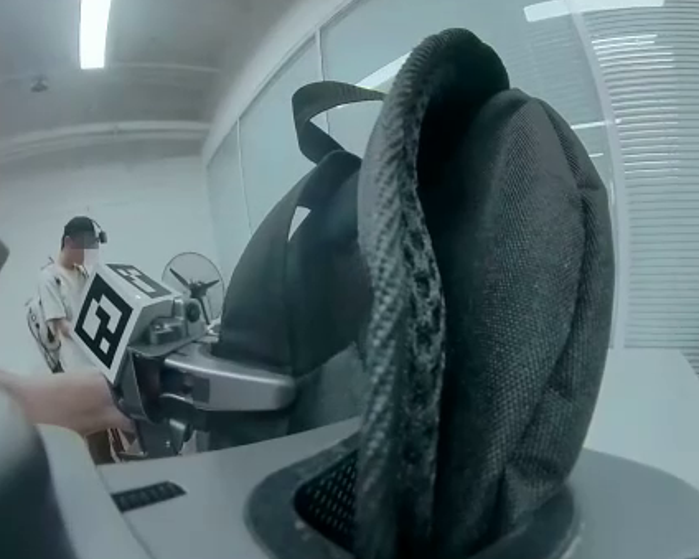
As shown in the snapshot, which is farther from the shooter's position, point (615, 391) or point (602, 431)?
point (615, 391)

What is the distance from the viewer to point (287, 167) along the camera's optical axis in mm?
1442

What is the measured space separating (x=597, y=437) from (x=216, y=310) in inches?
115.05

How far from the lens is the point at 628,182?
362 mm

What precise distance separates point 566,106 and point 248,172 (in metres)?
1.986

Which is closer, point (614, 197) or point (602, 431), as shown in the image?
point (602, 431)

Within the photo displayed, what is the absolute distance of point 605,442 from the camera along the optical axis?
237mm

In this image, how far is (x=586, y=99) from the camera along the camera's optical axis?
39.5cm

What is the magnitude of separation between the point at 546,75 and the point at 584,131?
209 millimetres

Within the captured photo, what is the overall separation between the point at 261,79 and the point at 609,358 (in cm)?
237.1

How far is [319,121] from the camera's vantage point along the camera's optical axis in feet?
3.865

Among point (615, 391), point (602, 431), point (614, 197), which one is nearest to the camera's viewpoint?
point (602, 431)

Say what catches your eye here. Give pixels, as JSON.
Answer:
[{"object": "person", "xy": [71, 284]}]

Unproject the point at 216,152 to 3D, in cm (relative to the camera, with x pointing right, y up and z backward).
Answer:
(-137.9, 125.5, -236.4)

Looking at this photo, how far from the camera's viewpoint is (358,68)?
37.06 inches

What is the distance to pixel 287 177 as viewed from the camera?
1.460 m

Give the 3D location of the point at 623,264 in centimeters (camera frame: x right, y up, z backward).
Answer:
(70.7, 5.1, -40.4)

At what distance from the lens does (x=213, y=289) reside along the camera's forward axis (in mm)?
2551
